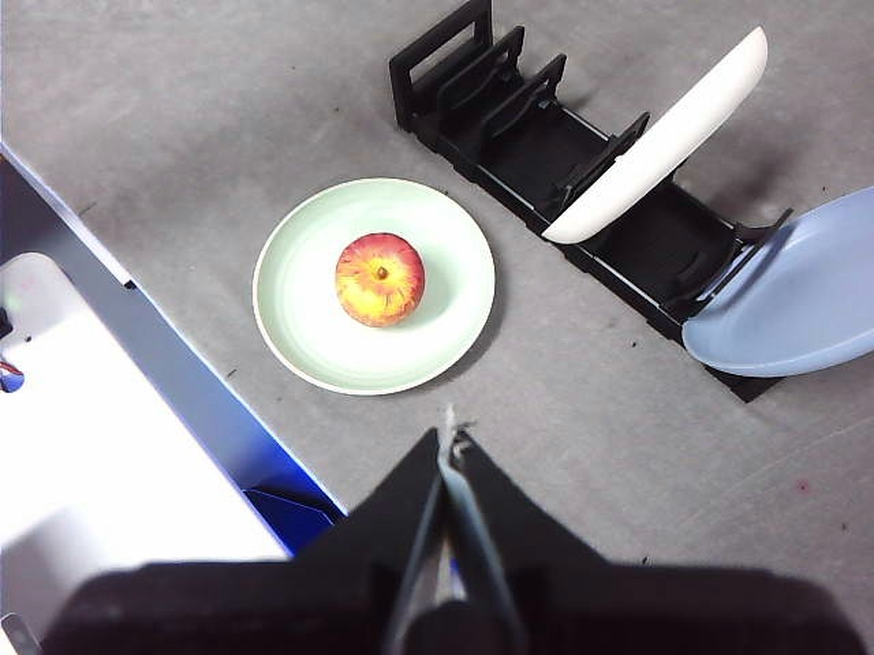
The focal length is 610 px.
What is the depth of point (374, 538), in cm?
8.4
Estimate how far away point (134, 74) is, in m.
0.629
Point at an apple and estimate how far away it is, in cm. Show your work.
Pixel: (380, 272)
Edges: (379, 234), (379, 326)
Size in pixels = 326 - 234 = 92 px
Physical size ≈ 7.2 cm
Depth = focal length * physical size / size in pixels = 610 * 7.2 / 92 = 47.7 cm
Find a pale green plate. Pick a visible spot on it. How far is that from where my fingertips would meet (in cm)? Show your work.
Where the fingertips would meet: at (447, 444), depth ≈ 13.4 cm
Pale green plate: at (344, 355), depth ≈ 50.2 cm
Ahead = object depth - fingertip depth = 50.2 - 13.4 = 36.8 cm
Right of the fingertips ≈ -8.4 cm
Down from the fingertips ≈ -0.1 cm
Total distance = sqrt(ahead^2 + right^2 + down^2) = sqrt(36.8^2 + (-8.4)^2 + (-0.1)^2) = 37.7 cm
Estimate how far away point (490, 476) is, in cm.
10.5
